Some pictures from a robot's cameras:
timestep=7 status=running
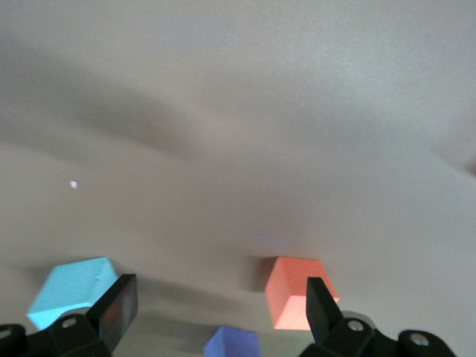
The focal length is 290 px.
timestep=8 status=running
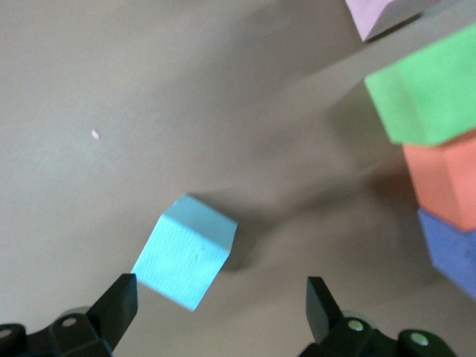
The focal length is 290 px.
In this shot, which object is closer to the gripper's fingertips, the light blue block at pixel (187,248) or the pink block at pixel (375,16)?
The light blue block

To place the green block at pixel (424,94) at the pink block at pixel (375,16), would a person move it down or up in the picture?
Up

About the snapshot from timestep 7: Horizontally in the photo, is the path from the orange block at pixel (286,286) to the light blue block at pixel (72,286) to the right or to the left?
Left

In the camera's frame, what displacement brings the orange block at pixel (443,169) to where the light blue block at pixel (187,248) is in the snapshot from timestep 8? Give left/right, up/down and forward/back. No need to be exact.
Left: 179 mm, down: 59 mm, forward: 18 mm

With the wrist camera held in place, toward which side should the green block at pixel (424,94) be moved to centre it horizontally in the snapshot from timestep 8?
Left

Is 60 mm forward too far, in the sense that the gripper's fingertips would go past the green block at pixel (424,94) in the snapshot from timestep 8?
Yes

